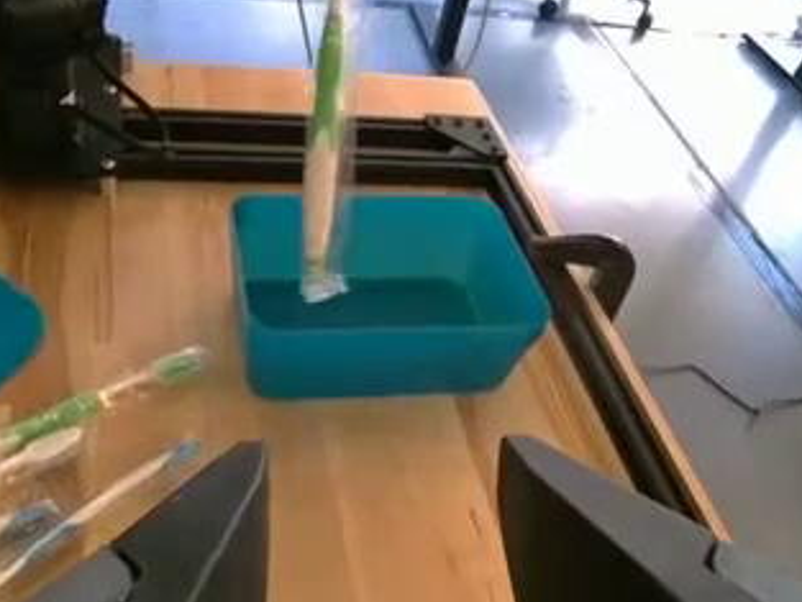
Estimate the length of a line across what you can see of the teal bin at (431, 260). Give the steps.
Real size ≈ 19.9 cm
Opposite edges: (239, 297), (541, 297)
Size in the image = 541 - 239 = 302 px
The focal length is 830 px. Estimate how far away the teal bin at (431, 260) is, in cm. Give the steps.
Distance from the camera = focal length * real size / size in the image = 830 * 19.9 / 302 = 54.7 cm
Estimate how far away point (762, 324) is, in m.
2.036
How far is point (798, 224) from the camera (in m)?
2.385
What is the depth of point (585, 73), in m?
2.882
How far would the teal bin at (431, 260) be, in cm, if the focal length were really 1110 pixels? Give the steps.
Distance from the camera = focal length * real size / size in the image = 1110 * 19.9 / 302 = 73.1 cm
